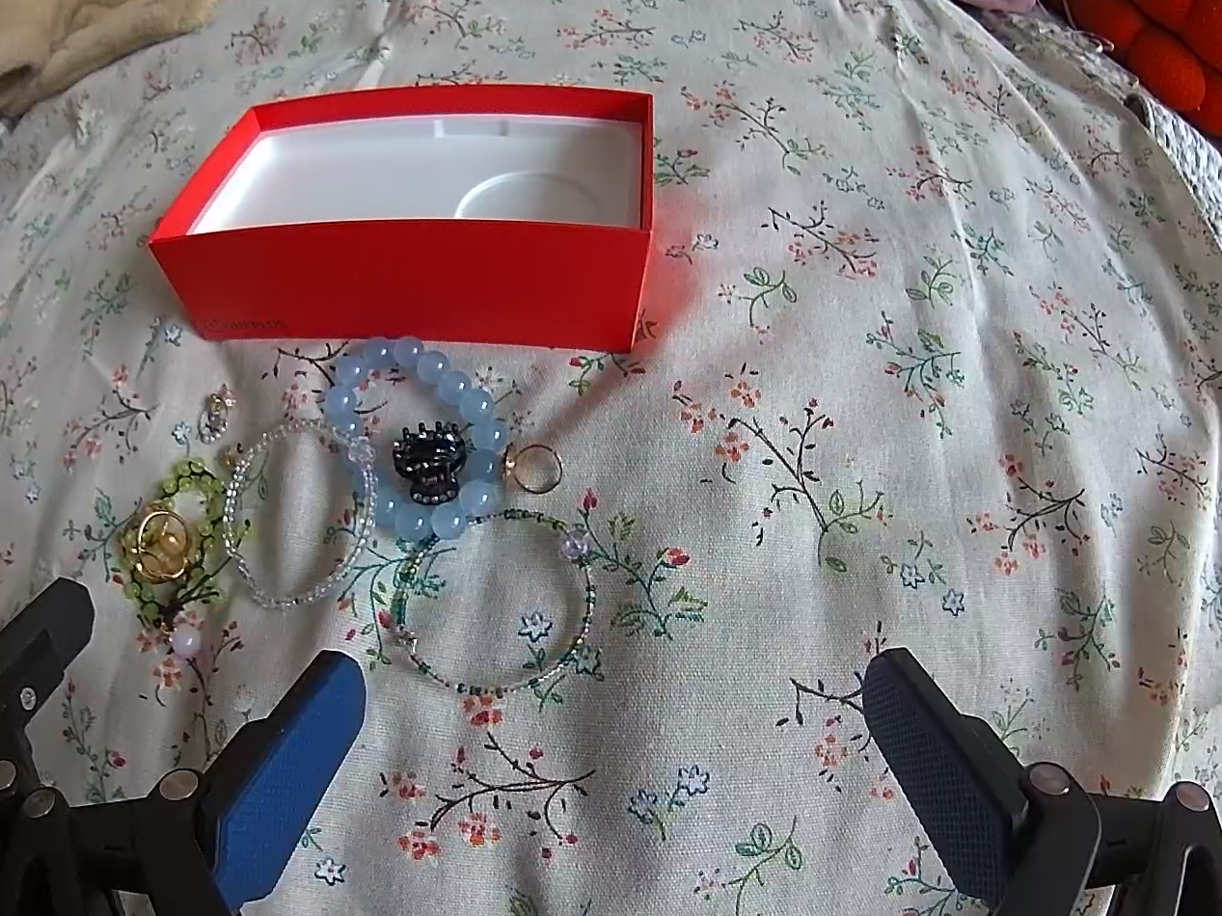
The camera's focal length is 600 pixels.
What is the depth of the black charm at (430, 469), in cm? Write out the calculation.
Actual size ~ 2.5 cm
Opposite edges: (430, 429), (430, 505)
Size in pixels = 505 - 429 = 76 px
Depth = focal length * actual size / size in pixels = 600 * 2.5 / 76 = 19.7 cm
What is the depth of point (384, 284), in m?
0.179
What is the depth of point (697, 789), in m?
0.151
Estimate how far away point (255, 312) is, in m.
0.188
